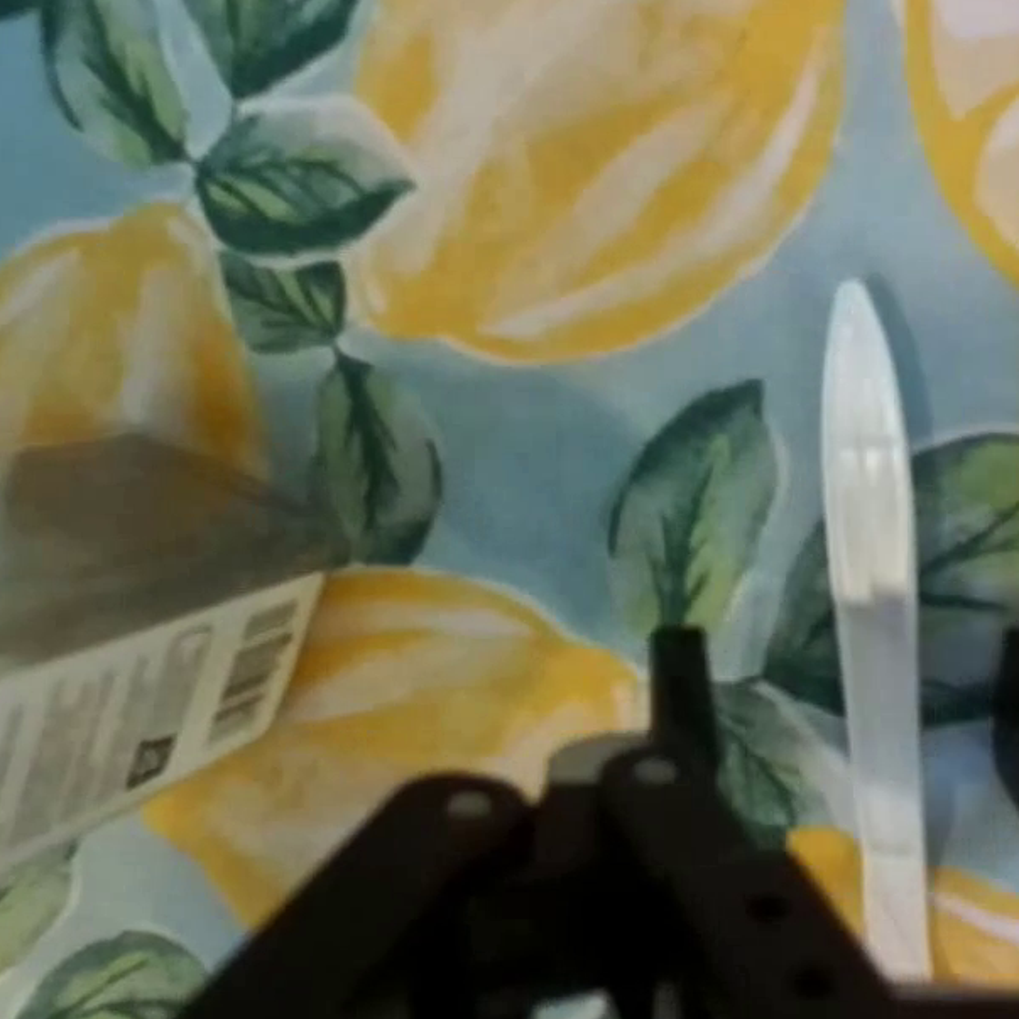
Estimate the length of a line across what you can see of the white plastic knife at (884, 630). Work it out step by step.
Real span ≈ 1.1 cm
Endpoints: (835, 633), (918, 628)
Span in the image = √((918 − 835)² + (633 − 628)²) = 83 px
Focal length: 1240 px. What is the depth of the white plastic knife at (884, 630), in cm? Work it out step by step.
Depth = focal length × real span / span in the image = 1240 × 1.1 / 83 = 16.4 cm
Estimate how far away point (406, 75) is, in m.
0.18
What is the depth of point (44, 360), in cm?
20.0
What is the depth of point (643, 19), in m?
0.17
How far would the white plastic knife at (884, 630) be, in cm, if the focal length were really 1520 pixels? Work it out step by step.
Depth = focal length × real span / span in the image = 1520 × 1.1 / 83 = 20.1 cm
